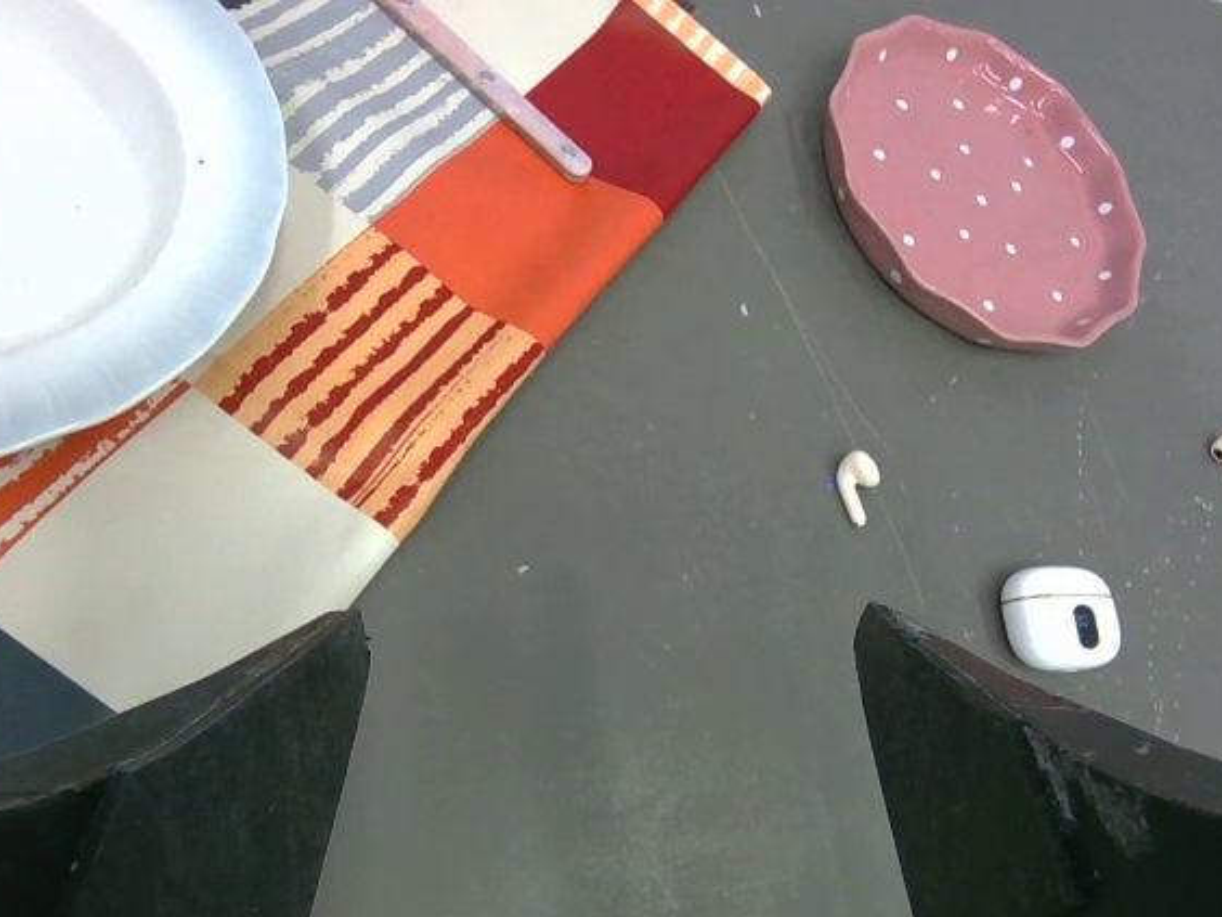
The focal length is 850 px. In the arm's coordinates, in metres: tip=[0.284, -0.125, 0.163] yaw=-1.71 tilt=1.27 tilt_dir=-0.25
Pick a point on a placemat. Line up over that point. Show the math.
Placemat: pixel (146, 547)
Spot straight below the gripper: (456, 737)
Gap right in the picture: about -0.101 m
Gap up in the picture: about 0.051 m
Picture right, in the arm's axes = (cos(yaw), sin(yaw)) = (cos(-1.71), sin(-1.71)) = (-0.139, -0.990)
Picture up, in the arm's axes = (-sin(yaw), cos(yaw)) = (0.990, -0.139)
Move = gap right * picture right + gap up * picture up = -0.101 * (-0.139, -0.990) + 0.051 * (0.990, -0.139) = (0.065, 0.093) m
Target = tip + move = (0.284, -0.125) + (0.065, 0.093) = (0.349, -0.032) m
Distance to move = sqrt(0.065^2 + 0.093^2) = 0.113 m
Lined up before the move (within 0.02 m)? 0.113 >= 0.02, so no
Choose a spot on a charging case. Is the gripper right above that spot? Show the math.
Charging case: pixel (1060, 618)
Spot straight below the gripper: (456, 737)
Gap right in the picture: about 0.245 m
Gap up in the picture: about 0.058 m
Picture right, in the arm's axes = (cos(yaw), sin(yaw)) = (cos(-1.71), sin(-1.71)) = (-0.139, -0.990)
Picture up, in the arm's axes = (-sin(yaw), cos(yaw)) = (0.990, -0.139)
Move = gap right * picture right + gap up * picture up = 0.245 * (-0.139, -0.990) + 0.058 * (0.990, -0.139) = (0.023, -0.251) m
Target = tip + move = (0.284, -0.125) + (0.023, -0.251) = (0.307, -0.376) m
Distance to move = sqrt(0.023^2 + (-0.251)^2) = 0.252 m
Lined up (within 0.02 m)? 0.252 >= 0.02, so no
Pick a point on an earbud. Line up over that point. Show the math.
Earbud: pixel (859, 471)
Spot straight below the gripper: (456, 737)
Gap right in the picture: about 0.159 m
Gap up in the picture: about 0.116 m
Picture right, in the arm's axes = (cos(yaw), sin(yaw)) = (cos(-1.71), sin(-1.71)) = (-0.139, -0.990)
Picture up, in the arm's axes = (-sin(yaw), cos(yaw)) = (0.990, -0.139)
Move = gap right * picture right + gap up * picture up = 0.159 * (-0.139, -0.990) + 0.116 * (0.990, -0.139) = (0.093, -0.174) m
Target = tip + move = (0.284, -0.125) + (0.093, -0.174) = (0.377, -0.299) m
Distance to move = sqrt(0.093^2 + (-0.174)^2) = 0.197 m
Lined up before the move (within 0.02 m)? 0.197 >= 0.02, so no
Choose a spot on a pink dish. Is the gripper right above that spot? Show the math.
Pink dish: pixel (984, 194)
Spot straight below the gripper: (456, 737)
Gap right in the picture: about 0.253 m
Gap up in the picture: about 0.288 m
Picture right, in the arm's axes = (cos(yaw), sin(yaw)) = (cos(-1.71), sin(-1.71)) = (-0.139, -0.990)
Picture up, in the arm's axes = (-sin(yaw), cos(yaw)) = (0.990, -0.139)
Move = gap right * picture right + gap up * picture up = 0.253 * (-0.139, -0.990) + 0.288 * (0.990, -0.139) = (0.250, -0.291) m
Target = tip + move = (0.284, -0.125) + (0.250, -0.291) = (0.534, -0.416) m
Distance to move = sqrt(0.250^2 + (-0.291)^2) = 0.384 m
Lined up (within 0.02 m)? 0.384 >= 0.02, so no
